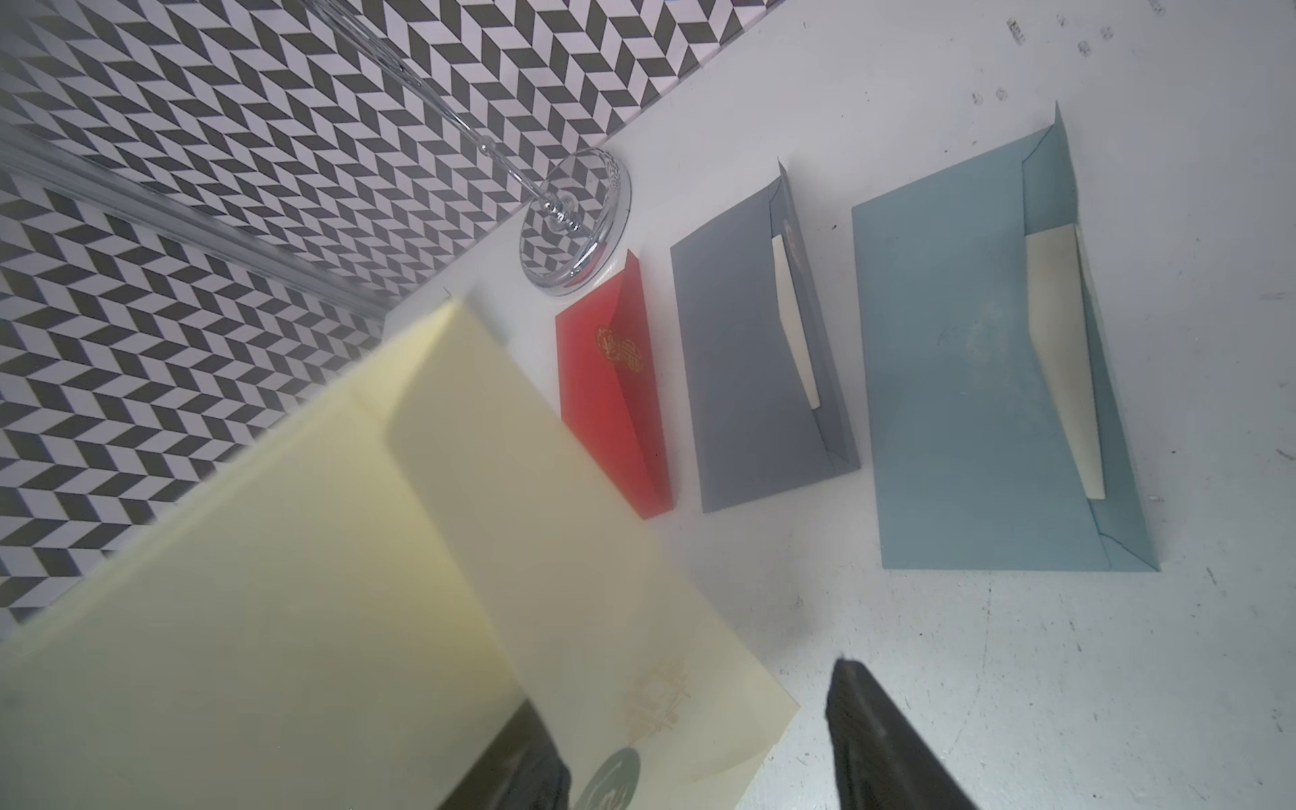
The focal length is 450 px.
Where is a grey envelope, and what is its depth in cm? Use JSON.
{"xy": [771, 445], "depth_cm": 29.6}
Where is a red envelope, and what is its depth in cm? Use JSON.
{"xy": [605, 349], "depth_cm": 34.9}
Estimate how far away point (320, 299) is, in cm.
67.2
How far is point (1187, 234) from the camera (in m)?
0.205
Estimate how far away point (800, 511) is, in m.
0.276
